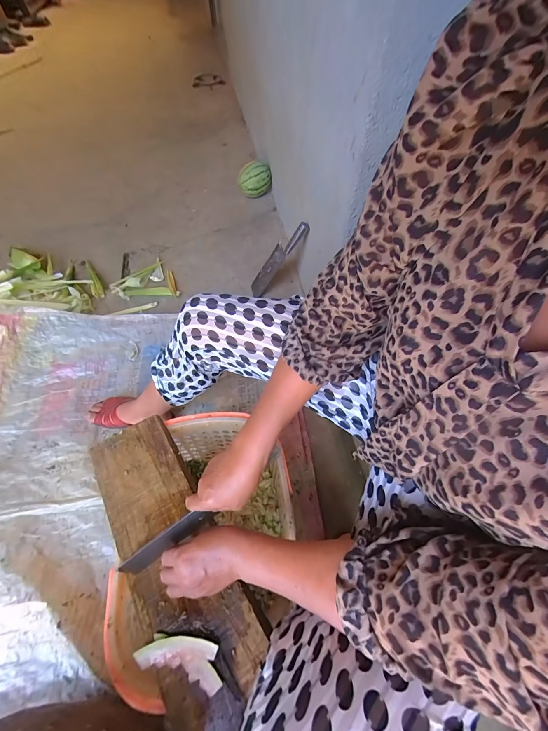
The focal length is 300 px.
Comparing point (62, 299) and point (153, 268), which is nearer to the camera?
point (62, 299)

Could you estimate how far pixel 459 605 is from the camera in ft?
0.680

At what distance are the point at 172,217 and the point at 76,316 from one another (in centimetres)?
68.9

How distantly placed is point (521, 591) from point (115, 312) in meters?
1.171

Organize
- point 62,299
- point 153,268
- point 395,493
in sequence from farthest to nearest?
point 153,268, point 62,299, point 395,493

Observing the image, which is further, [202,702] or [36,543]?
[36,543]

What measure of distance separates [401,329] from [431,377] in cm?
4.8

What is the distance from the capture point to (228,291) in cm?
119.0

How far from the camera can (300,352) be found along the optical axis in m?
0.382

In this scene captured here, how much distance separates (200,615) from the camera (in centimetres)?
41.7

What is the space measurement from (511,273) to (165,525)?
1.771 ft

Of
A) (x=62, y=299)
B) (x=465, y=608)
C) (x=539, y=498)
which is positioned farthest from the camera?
(x=62, y=299)

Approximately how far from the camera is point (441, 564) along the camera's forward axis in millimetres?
242

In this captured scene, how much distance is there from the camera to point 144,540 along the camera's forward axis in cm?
46.7

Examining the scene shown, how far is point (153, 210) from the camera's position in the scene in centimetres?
137.2

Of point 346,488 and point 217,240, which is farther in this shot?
point 217,240

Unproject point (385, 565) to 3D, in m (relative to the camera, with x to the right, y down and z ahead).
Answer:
(0.100, 0.180, 0.268)

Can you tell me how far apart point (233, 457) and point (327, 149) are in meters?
0.673

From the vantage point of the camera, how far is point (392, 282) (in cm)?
30.4

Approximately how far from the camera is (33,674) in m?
0.570

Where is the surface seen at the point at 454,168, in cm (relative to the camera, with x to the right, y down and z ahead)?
(11.8, -12.8, 19.3)

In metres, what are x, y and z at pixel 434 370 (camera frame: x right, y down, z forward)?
(0.125, 0.004, 0.231)

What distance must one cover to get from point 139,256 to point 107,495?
104.4 cm
